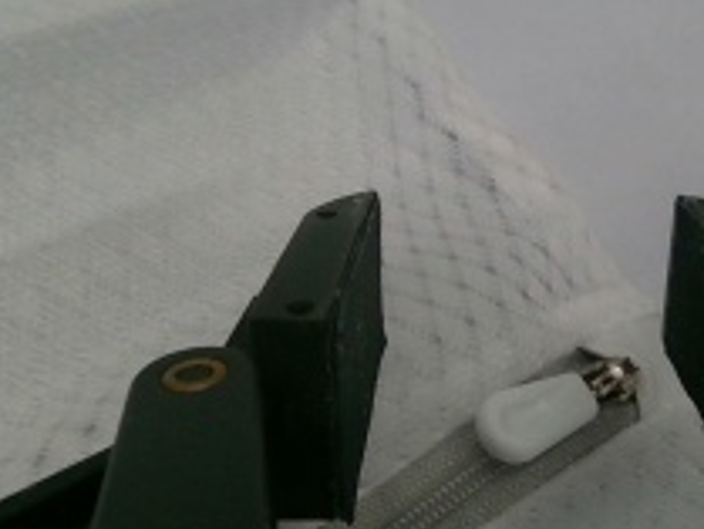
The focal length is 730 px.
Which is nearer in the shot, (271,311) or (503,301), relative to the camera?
(271,311)

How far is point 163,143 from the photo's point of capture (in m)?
0.144

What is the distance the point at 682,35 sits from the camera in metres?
0.186

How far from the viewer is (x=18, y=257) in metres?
0.132

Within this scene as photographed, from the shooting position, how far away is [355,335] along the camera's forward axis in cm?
9.1

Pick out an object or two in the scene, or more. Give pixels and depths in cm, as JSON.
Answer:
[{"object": "grey zipper tape", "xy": [449, 513], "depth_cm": 11.1}]

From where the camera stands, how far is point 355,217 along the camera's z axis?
0.334 feet

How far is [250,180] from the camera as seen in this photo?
14.6cm

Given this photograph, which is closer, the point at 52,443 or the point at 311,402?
the point at 311,402

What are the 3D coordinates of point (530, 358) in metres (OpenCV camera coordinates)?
(0.034, 0.018, 0.138)

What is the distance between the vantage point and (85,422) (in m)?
0.109

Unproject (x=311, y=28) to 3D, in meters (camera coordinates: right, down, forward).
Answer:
(-0.008, -0.051, 0.159)

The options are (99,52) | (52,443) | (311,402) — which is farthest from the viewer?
(99,52)

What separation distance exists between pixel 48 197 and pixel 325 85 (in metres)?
0.057

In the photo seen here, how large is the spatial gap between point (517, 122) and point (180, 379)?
0.371 feet

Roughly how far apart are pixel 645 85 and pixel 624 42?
13mm

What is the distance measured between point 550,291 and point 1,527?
10.9 cm

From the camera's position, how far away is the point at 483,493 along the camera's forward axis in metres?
0.115
